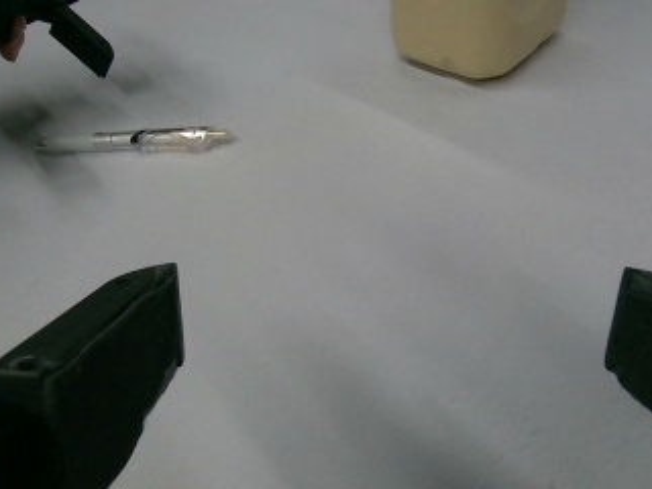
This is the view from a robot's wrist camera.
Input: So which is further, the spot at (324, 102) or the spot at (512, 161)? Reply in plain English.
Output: I'd go with the spot at (324, 102).
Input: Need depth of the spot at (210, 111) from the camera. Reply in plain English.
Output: 29.4 cm, roughly.
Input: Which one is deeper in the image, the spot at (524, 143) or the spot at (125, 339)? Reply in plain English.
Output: The spot at (524, 143), it's more distant.
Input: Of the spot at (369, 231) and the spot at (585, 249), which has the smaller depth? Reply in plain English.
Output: The nearer one is the spot at (585, 249).
